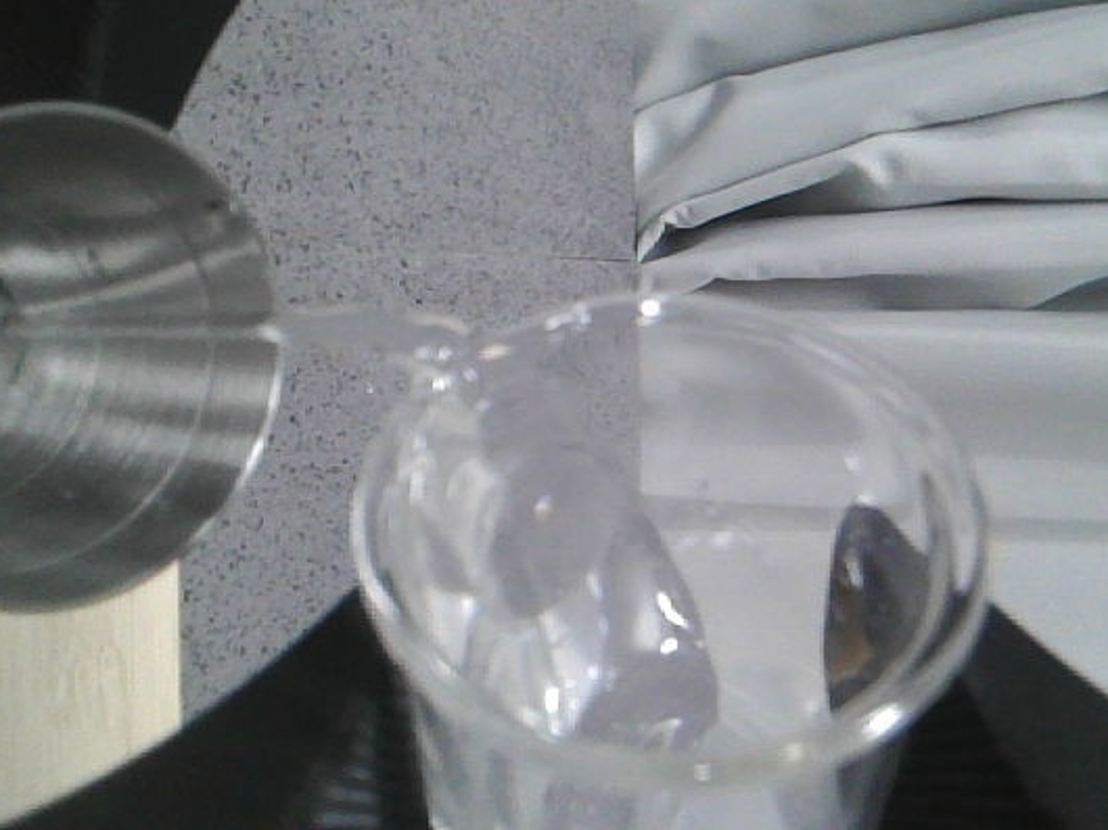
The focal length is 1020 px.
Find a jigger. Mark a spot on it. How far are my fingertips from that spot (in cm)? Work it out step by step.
Where the fingertips would meet: pixel (674, 584), depth ≈ 11.7 cm
Jigger: pixel (132, 360), depth ≈ 11.2 cm
Ahead = object depth - fingertip depth = 11.2 - 11.7 = -0.5 cm
Right of the fingertips ≈ -5.9 cm
Down from the fingertips ≈ -2.6 cm
Total distance = sqrt(ahead^2 + right^2 + down^2) = sqrt((-0.5)^2 + (-5.9)^2 + (-2.6)^2) = 6.5 cm
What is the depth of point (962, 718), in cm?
7.9
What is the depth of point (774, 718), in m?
0.09
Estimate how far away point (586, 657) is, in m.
0.10
